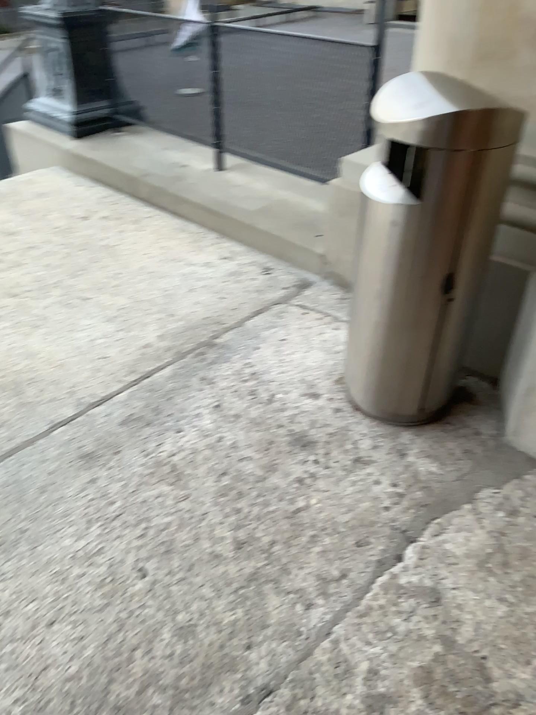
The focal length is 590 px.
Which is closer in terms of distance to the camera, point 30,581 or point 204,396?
point 30,581

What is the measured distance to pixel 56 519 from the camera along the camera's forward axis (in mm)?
1722

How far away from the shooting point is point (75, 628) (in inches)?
57.3

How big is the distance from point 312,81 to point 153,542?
2.36 meters

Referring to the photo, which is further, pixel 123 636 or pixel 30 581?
pixel 30 581

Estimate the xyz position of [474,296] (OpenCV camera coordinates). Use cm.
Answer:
(64, -17, 182)

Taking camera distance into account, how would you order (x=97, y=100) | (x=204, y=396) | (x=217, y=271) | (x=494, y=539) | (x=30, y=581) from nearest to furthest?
(x=30, y=581) → (x=494, y=539) → (x=204, y=396) → (x=217, y=271) → (x=97, y=100)

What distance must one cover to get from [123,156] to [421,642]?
3.52m

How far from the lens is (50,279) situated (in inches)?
115

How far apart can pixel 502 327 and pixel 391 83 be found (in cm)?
90

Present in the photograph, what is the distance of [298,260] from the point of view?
294 cm

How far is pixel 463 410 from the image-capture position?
6.97 ft

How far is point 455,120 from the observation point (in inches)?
56.6

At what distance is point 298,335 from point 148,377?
0.65m

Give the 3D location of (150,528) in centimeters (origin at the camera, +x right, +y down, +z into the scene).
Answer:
(-33, 51, 170)

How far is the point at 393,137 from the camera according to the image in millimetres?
1604

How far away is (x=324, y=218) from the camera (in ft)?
9.60

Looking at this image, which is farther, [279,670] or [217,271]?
[217,271]

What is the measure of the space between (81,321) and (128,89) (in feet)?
7.41

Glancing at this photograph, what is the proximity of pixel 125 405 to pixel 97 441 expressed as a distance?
196 mm

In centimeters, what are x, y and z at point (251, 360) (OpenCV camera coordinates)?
(-6, 4, 235)

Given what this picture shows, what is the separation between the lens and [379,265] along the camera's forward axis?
1.72 meters

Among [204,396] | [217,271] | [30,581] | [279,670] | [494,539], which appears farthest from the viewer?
[217,271]
